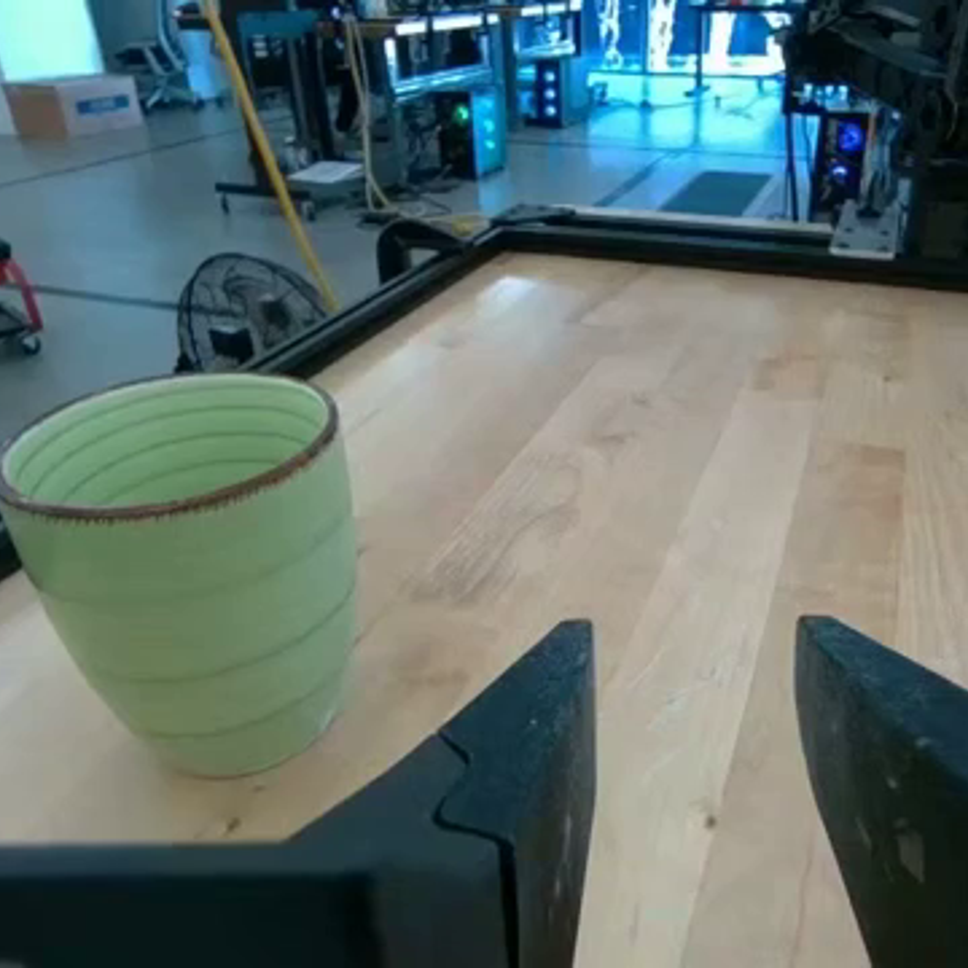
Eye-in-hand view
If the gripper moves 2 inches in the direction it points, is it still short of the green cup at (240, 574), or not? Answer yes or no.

yes

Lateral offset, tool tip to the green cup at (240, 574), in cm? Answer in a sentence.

The lateral move that lines the hand up with the green cup at (240, 574) is 10.5 centimetres to the left.

